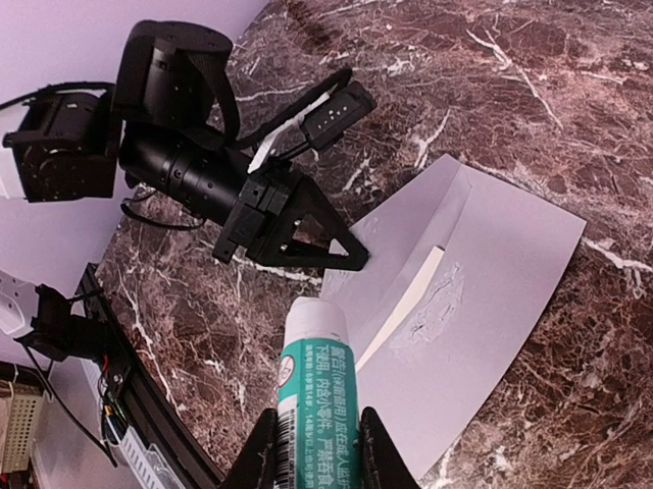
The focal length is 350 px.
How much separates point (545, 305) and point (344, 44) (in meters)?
0.392

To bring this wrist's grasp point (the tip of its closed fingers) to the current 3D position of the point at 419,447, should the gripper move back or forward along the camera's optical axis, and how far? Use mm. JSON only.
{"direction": "forward", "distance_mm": 117}

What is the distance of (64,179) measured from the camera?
18.9cm

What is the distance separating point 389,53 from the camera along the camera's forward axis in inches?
14.29

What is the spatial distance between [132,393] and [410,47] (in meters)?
0.554

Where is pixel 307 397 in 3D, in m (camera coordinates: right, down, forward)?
(-0.002, 0.039, 0.083)

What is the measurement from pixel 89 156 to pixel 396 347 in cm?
25.2

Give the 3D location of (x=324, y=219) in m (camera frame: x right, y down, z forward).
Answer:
(0.006, -0.018, 0.242)

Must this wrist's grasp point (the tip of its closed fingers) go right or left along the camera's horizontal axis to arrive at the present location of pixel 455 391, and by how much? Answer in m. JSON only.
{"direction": "right", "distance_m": 0.095}

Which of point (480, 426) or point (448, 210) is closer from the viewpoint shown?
point (480, 426)

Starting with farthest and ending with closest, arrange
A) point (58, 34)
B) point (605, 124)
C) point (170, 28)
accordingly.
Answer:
1. point (58, 34)
2. point (605, 124)
3. point (170, 28)

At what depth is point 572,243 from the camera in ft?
0.668

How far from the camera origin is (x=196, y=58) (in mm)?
174

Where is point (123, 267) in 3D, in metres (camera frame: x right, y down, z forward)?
(-0.309, 0.036, 0.503)

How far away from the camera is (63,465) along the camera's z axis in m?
0.438

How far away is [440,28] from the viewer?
0.337 meters

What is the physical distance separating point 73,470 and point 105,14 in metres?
0.791

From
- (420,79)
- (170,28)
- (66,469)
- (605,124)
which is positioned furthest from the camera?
(66,469)

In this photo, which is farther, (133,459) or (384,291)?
(133,459)

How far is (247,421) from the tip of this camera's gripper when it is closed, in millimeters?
235

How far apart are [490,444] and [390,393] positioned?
83mm

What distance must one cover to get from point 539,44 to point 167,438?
0.584 metres

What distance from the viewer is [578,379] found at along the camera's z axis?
173mm

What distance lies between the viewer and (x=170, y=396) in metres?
0.352

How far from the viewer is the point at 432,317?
24.2 centimetres

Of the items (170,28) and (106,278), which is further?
(106,278)

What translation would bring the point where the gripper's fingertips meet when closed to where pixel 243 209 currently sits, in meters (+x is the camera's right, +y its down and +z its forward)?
(-0.045, -0.074, 0.115)
